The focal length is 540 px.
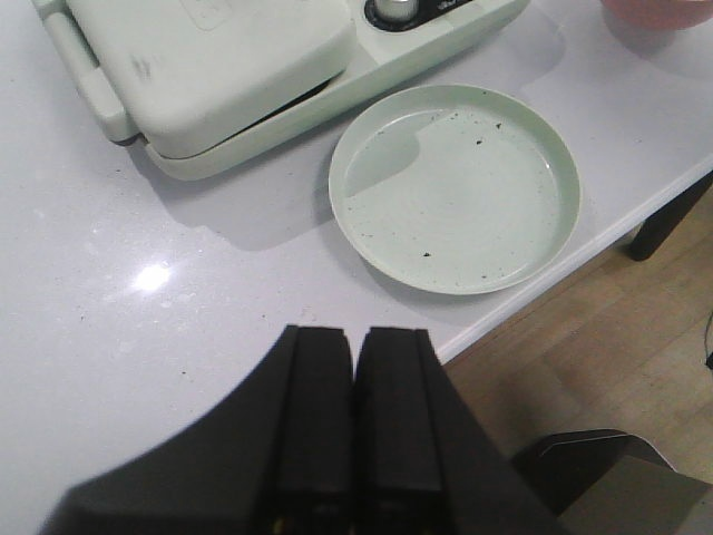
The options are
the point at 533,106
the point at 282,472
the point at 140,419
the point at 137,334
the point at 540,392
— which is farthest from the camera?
the point at 540,392

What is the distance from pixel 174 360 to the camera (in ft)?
1.208

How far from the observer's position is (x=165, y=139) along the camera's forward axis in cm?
35.3

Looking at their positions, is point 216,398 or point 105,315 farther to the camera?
point 105,315

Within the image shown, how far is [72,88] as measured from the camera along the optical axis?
479mm

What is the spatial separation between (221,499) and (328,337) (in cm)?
4.9

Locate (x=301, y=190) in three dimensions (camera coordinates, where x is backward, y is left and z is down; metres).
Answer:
(-0.429, 0.044, -0.041)

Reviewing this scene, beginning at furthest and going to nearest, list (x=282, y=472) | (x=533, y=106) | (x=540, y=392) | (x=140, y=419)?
1. (x=540, y=392)
2. (x=533, y=106)
3. (x=140, y=419)
4. (x=282, y=472)

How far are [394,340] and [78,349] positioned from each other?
33.3cm

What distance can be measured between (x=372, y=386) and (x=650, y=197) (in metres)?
0.400

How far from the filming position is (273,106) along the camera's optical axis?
0.374 meters

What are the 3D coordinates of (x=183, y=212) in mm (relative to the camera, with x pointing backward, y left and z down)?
(-421, 134, -23)

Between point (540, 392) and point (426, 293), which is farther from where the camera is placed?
point (540, 392)

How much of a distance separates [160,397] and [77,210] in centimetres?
16.7

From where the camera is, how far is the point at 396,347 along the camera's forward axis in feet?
0.346

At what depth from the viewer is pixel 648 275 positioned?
1.248m

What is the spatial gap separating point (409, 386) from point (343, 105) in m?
0.355

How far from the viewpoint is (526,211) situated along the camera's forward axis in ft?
1.349

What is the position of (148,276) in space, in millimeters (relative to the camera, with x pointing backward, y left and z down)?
(-397, 151, 25)

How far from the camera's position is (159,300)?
1.273ft

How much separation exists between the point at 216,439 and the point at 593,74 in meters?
0.493

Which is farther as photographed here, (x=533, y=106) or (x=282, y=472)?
(x=533, y=106)

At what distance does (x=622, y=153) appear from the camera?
44.0cm
